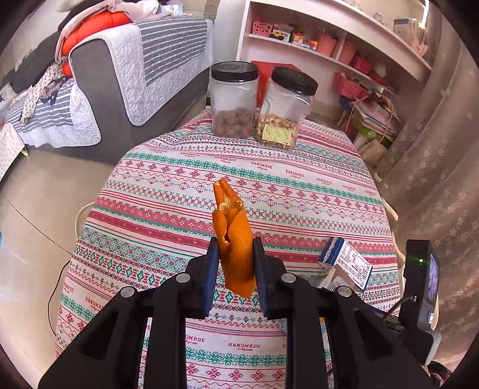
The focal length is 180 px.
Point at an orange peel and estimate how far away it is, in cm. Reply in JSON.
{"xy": [232, 227], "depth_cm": 10.9}
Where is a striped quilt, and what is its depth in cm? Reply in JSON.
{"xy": [148, 222], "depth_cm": 26.1}
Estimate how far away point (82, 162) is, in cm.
61.7
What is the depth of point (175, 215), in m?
0.275
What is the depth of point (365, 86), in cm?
83.2
